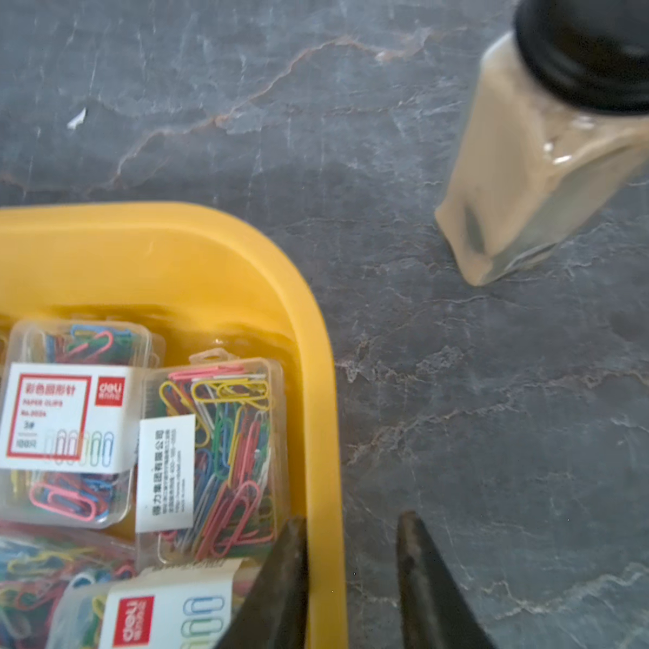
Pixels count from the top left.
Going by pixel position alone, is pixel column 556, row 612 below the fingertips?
Yes.
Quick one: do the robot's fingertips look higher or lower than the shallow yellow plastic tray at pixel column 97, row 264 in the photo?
The robot's fingertips are lower in the photo.
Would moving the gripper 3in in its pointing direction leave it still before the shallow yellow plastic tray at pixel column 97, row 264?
No
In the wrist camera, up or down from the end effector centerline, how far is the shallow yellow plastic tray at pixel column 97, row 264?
You need 2.0in up.
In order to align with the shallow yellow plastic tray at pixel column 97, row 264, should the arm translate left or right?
Should be left.
